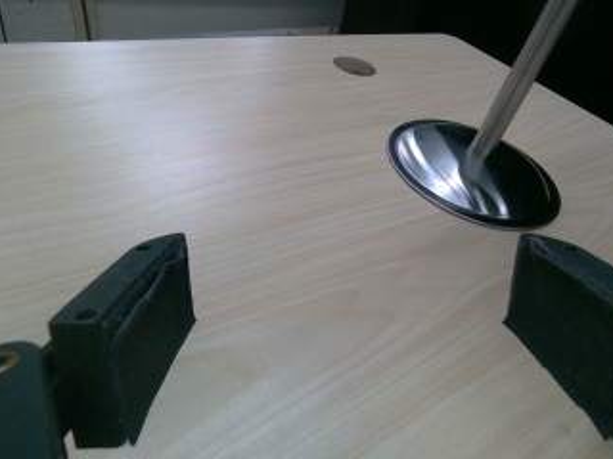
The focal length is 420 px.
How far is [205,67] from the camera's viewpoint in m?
0.387

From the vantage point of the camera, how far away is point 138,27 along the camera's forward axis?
1.319 metres

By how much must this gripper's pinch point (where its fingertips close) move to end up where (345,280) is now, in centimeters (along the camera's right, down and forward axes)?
(1.1, 2.1, 12.1)

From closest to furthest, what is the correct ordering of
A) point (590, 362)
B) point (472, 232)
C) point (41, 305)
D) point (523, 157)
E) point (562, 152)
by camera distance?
point (590, 362)
point (41, 305)
point (472, 232)
point (523, 157)
point (562, 152)

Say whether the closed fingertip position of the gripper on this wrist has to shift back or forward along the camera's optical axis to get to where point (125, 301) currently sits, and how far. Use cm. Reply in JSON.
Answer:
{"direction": "back", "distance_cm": 4.6}

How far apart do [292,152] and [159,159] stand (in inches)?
3.75

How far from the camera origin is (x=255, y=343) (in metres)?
0.196

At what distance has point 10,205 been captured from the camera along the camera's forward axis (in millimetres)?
228

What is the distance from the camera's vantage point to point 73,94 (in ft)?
1.037

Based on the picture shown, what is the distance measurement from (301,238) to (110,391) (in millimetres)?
191

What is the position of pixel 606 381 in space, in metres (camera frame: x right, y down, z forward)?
(0.045, 0.023, 0.061)

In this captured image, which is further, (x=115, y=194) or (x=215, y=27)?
(x=215, y=27)

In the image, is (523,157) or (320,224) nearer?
(320,224)

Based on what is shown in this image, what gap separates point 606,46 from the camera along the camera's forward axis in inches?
29.96

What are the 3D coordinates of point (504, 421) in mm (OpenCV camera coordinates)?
(92, 89, 191)

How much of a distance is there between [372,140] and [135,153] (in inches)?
7.33

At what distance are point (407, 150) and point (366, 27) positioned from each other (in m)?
1.091

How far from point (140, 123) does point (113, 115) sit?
21 mm

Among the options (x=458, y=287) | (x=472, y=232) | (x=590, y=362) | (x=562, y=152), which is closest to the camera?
(x=590, y=362)

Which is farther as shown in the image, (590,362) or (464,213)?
(464,213)

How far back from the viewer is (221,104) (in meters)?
0.346

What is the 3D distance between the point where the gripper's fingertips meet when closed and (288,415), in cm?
9.5

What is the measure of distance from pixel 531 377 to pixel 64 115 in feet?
1.111

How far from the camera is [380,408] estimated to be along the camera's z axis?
18.4 centimetres

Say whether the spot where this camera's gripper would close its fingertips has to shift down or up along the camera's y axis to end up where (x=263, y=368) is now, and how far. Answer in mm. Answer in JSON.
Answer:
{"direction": "down", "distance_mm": 55}

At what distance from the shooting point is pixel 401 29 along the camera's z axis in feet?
3.868

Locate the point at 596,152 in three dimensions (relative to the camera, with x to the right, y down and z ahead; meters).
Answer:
(0.296, -0.079, 0.417)
